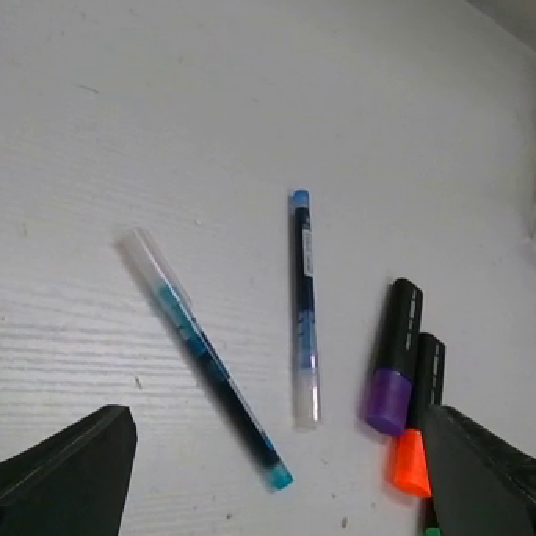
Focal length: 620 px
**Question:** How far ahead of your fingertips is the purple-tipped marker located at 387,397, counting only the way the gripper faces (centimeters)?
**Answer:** Around 11.6 centimeters to go.

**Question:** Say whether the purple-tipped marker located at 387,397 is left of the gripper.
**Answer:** No

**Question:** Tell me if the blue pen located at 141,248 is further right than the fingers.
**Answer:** No

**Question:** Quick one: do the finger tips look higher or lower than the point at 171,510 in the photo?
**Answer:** The finger tips are higher in the photo.

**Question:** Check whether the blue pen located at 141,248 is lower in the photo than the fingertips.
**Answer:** No.

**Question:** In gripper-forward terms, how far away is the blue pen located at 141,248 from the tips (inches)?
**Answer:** 5.5 inches forward.

